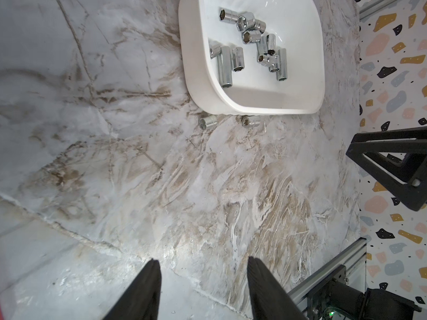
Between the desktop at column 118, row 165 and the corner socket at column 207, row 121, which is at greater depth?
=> the corner socket
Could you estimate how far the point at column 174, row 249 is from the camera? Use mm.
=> 213 millimetres
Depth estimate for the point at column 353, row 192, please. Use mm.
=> 567 millimetres
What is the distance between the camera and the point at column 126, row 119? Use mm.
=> 184 millimetres
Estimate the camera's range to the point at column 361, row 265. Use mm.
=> 610 millimetres
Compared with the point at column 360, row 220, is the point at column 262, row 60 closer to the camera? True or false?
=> true
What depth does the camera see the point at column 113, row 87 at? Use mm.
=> 178 millimetres
